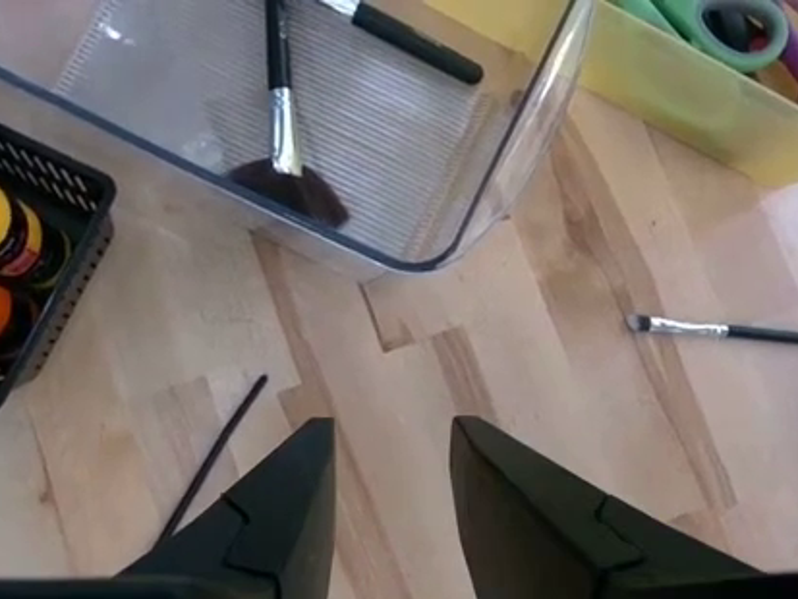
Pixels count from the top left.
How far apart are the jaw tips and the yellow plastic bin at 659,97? ~286 mm.
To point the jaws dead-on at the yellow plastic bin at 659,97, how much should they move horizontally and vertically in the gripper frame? 144 mm right / 62 mm up.
